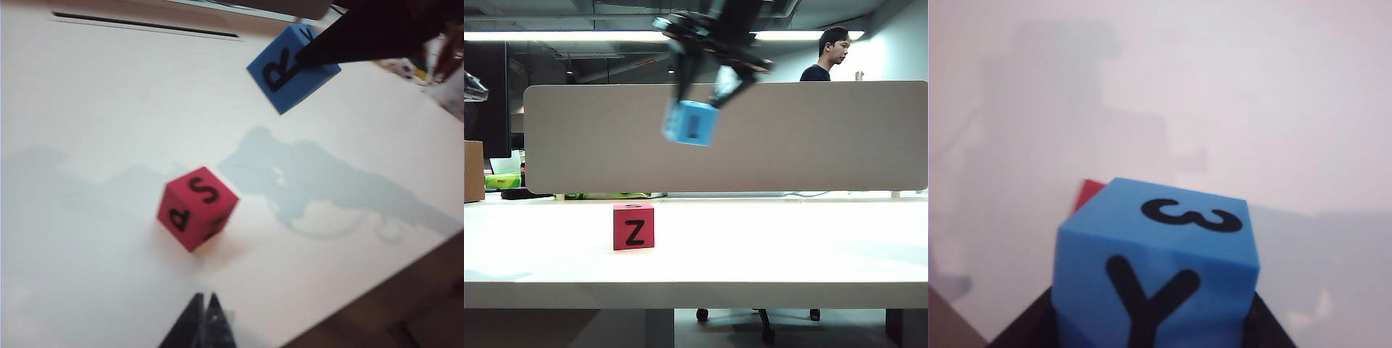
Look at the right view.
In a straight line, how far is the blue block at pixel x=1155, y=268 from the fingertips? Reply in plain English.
The distance from the fingertips to the blue block at pixel x=1155, y=268 is 0.4 in.
